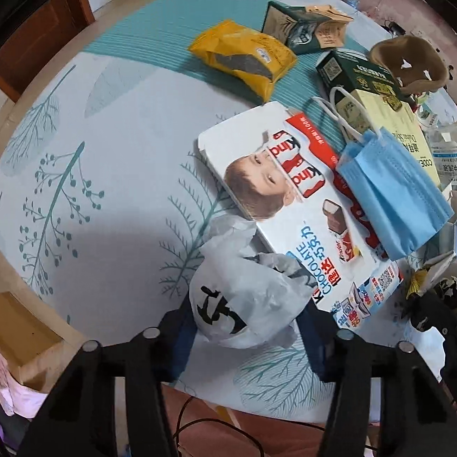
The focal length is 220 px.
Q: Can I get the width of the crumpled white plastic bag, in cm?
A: Approximately 4.7 cm.
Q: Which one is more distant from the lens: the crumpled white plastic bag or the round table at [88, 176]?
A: The round table.
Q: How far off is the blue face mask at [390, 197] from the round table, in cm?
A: Approximately 20.6 cm.
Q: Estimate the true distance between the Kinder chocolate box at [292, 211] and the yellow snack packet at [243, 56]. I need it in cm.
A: Approximately 11.5 cm.
